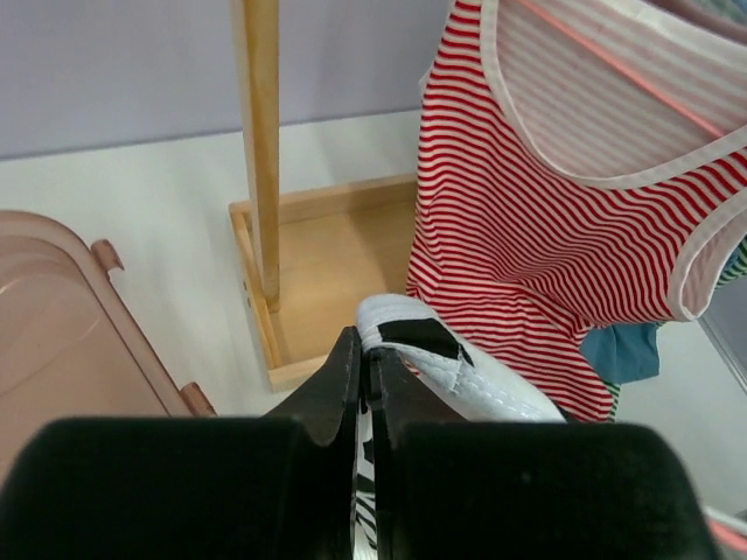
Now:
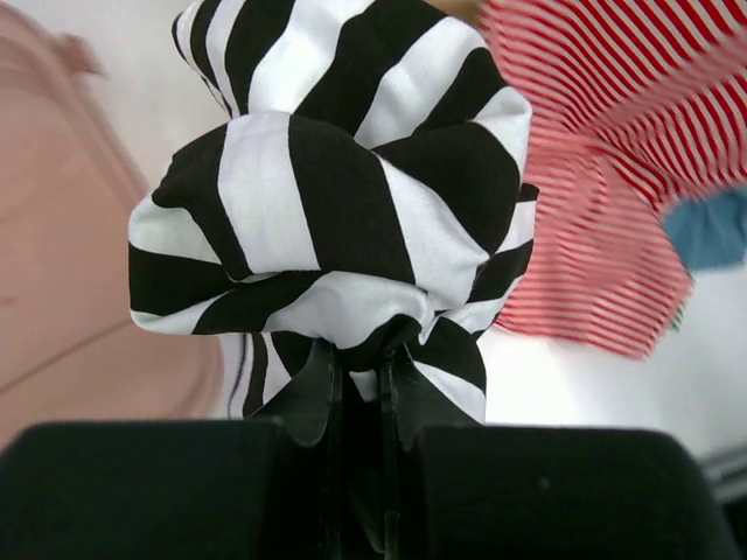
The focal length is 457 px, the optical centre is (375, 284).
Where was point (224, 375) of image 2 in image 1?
hidden
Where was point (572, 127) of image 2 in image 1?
[497, 277]
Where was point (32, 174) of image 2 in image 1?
[54, 345]
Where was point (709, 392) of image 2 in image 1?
hidden
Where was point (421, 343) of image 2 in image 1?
moved
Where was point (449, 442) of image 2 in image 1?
on the gripper
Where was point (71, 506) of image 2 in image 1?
on the gripper
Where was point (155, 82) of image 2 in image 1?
[160, 259]
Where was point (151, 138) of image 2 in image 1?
[155, 306]
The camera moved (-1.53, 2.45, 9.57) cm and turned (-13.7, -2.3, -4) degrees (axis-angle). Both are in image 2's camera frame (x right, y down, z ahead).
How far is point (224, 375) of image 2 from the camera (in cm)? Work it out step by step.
Match in image 1: hidden, so can't triangulate
Estimated depth ≈ 33.5 cm
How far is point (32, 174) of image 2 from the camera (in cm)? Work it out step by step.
Match in image 1: (54, 345)
Lens distortion: small
Without the rotation = (54, 345) rotated by (13.7, 2.3, 4) degrees = (80, 214)
Parallax in x = 80 − 32 = 48 px
Pixels from centre = 80 − 375 = -295 px
Depth = (focal length × move right − pixels from centre × move ahead) ÷ parallax = (457 × (-1.53) − (-295) × 9.57) ÷ 48 = (-699.21 − (-2823.15)) ÷ 48 = 2123.94 ÷ 48 = 44.2 cm
